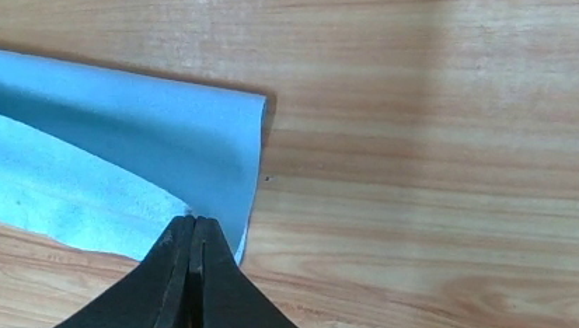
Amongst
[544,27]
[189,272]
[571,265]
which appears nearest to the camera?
[189,272]

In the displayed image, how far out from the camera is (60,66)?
0.165 metres

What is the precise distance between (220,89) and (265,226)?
0.139ft

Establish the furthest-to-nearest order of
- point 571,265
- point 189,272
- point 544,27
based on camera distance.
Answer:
point 571,265, point 544,27, point 189,272

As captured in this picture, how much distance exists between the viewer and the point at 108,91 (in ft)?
0.540

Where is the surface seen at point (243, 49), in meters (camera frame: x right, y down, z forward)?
(-0.013, -0.030, 0.157)

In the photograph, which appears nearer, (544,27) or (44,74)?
(544,27)

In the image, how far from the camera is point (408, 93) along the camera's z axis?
0.154m

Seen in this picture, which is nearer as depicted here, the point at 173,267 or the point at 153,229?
the point at 173,267

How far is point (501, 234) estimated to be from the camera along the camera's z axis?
16.3 centimetres

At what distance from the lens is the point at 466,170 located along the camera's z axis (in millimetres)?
159

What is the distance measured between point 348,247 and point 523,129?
5.5 centimetres

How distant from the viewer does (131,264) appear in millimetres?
190

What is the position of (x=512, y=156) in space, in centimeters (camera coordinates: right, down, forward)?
(5.4, -0.2, 15.5)

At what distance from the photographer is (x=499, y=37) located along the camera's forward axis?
145 mm

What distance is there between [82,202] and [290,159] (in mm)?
65

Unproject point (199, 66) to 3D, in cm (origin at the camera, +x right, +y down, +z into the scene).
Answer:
(-2.5, -2.6, 16.1)

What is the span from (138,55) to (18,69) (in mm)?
37

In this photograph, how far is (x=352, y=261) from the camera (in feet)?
0.572

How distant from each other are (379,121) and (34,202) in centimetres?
10.9

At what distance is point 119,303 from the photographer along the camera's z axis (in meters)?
0.088

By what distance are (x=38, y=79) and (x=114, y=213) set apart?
0.045m
